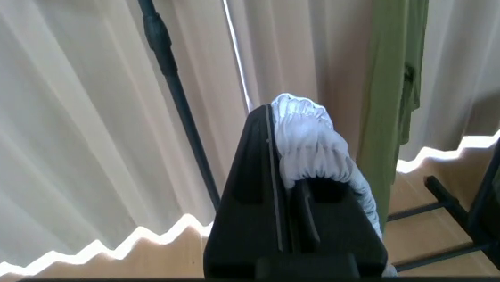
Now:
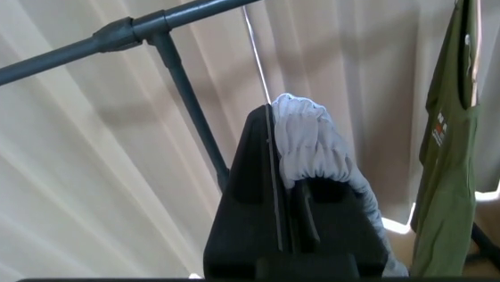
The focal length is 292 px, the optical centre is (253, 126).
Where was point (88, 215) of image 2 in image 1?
[10, 119]
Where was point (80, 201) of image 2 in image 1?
[0, 96]
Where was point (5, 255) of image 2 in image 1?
out of view
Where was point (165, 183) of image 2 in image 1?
[102, 84]
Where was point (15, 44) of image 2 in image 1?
out of view
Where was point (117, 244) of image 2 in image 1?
[46, 164]
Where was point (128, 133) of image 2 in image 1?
[58, 6]
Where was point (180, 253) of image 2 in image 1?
[120, 186]
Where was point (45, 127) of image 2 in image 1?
out of view
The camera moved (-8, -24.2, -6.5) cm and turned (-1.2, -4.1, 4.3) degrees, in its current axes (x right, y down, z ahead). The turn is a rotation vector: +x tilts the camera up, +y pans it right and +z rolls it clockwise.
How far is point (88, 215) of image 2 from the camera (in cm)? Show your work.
Match in image 1: (10, 119)
Lens distortion: small
Corrected for the turn = (10, 119) rotated by (1.2, 4.1, -4.3) degrees = (43, 130)
Disparity in y = 130 - 215 = -85 px
Pixels from centre = 130 - 126 = 4 px
Depth = (focal length · move down - pixels from centre · move ahead) / disparity = (292 · (-24.2) - 4 · (-6.5)) / (-85) = (-7066.4 - (-26)) / (-85) = -7040.4 / (-85) = 82.8 cm
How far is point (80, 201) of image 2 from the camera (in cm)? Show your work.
Match in image 1: (0, 96)
Lens distortion: small
Corrected for the turn = (0, 96) rotated by (1.2, 4.1, -4.3) degrees = (32, 109)
Disparity in y = 109 - 201 = -92 px
Pixels from centre = 109 - 126 = -17 px
Depth = (focal length · move down - pixels from centre · move ahead) / disparity = (292 · (-24.2) - (-17) · (-6.5)) / (-92) = (-7066.4 - 110.5) / (-92) = -7176.9 / (-92) = 78.0 cm
